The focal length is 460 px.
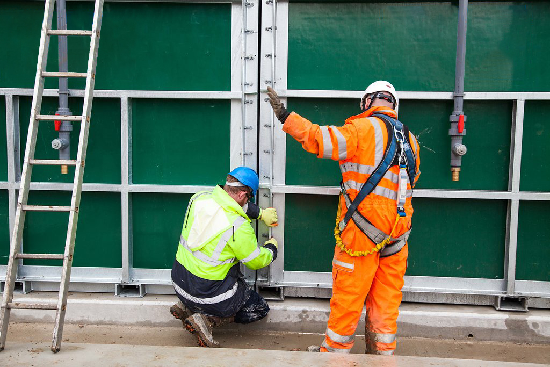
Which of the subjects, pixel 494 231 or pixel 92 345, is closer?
pixel 92 345

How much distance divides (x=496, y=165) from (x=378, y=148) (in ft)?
4.50

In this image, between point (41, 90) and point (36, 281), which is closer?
point (41, 90)

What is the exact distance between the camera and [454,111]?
363 cm

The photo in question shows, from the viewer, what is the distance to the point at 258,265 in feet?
11.4

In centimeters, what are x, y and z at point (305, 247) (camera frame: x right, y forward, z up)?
(27, 402, -55)

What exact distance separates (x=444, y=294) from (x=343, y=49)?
225cm

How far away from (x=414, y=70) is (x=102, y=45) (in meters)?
2.63

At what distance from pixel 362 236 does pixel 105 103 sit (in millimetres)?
2453

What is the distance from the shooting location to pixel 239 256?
133 inches

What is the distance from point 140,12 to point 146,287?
7.78 feet

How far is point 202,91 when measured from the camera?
390cm

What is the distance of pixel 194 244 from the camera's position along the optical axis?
11.1ft

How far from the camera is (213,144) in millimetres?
3982

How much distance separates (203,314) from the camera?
3.56 m

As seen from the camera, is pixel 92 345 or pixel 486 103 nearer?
pixel 92 345

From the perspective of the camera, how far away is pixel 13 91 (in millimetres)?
3928

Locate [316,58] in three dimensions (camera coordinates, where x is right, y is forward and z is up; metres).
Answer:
(0.34, 3.86, 1.04)

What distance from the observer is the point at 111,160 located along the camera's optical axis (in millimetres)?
4035

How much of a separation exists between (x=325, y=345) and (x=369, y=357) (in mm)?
548

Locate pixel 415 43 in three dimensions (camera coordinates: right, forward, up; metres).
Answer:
(1.15, 3.79, 1.15)
